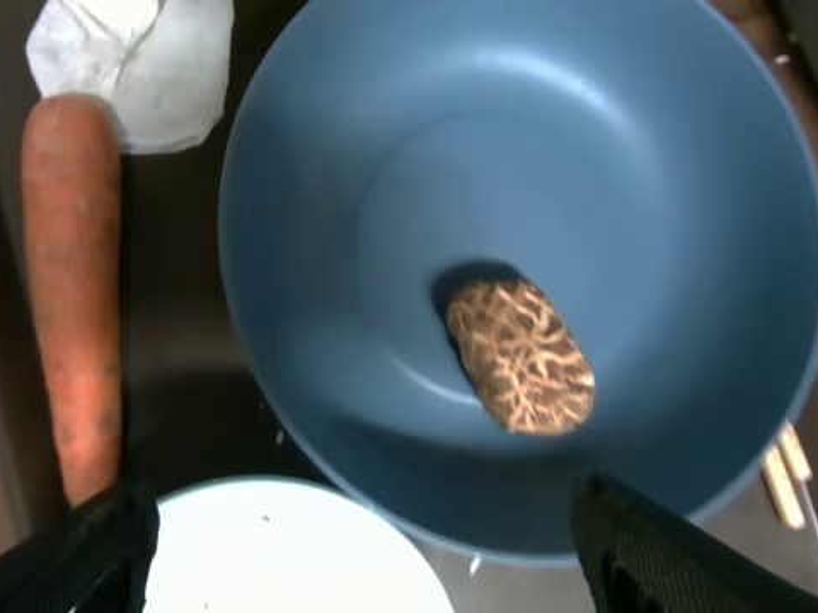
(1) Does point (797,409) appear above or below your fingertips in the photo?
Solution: In the photo, point (797,409) is above the fingertips.
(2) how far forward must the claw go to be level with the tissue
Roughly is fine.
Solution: Around 6 inches to go.
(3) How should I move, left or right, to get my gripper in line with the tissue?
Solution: Left, I think.
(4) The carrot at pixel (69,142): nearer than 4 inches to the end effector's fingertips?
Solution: No
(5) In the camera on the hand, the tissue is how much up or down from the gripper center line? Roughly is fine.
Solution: 3 inches up.
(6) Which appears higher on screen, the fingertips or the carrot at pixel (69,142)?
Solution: The carrot at pixel (69,142) is higher in the photo.
